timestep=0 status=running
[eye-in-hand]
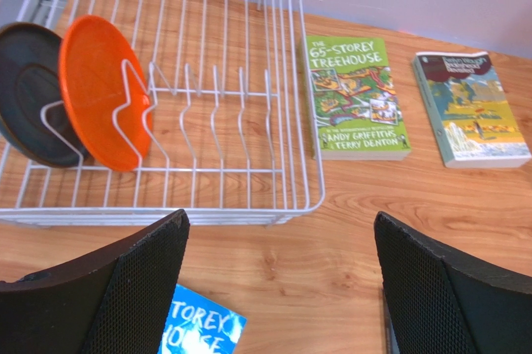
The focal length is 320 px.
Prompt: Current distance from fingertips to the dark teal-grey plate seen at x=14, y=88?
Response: Estimated at 28.4 centimetres.

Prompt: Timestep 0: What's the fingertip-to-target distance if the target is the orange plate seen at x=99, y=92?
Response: Something like 25.8 centimetres.

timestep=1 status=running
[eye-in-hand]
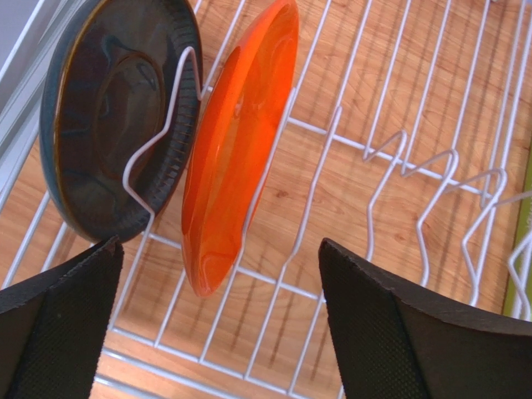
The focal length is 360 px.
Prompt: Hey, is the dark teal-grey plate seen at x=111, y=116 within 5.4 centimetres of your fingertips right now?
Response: nope

